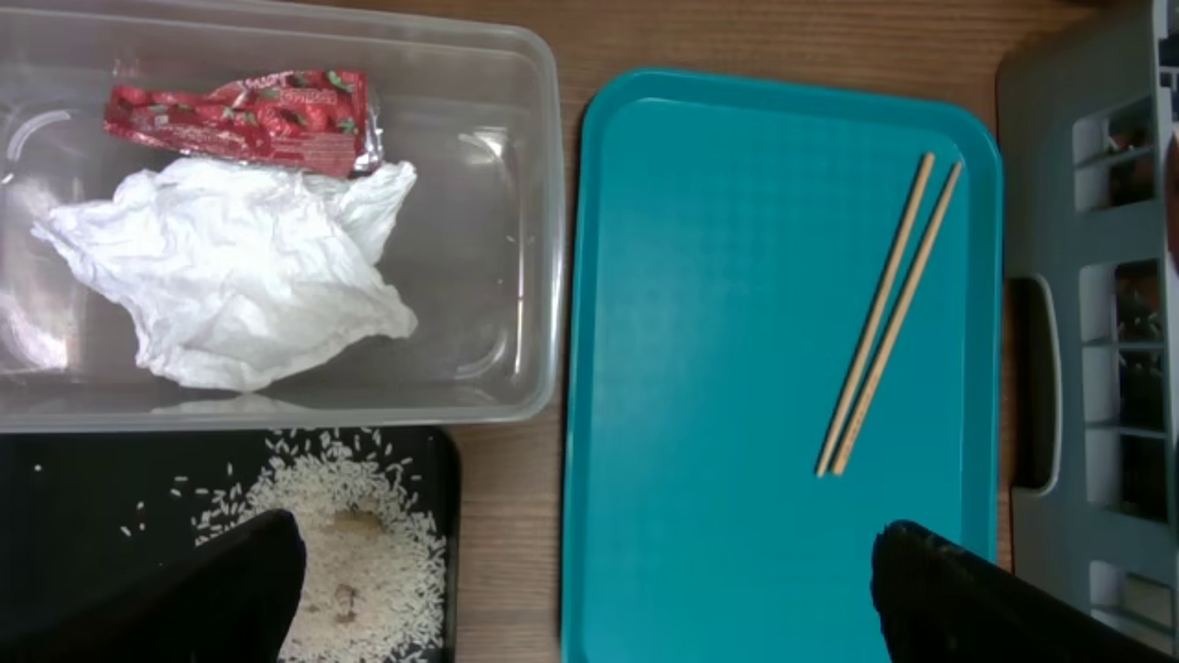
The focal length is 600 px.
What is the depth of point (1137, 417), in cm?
36.2
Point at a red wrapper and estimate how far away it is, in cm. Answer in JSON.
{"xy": [288, 118], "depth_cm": 32.0}
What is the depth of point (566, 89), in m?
0.391
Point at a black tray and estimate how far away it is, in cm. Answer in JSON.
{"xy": [70, 558], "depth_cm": 33.3}
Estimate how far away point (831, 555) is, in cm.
40.8
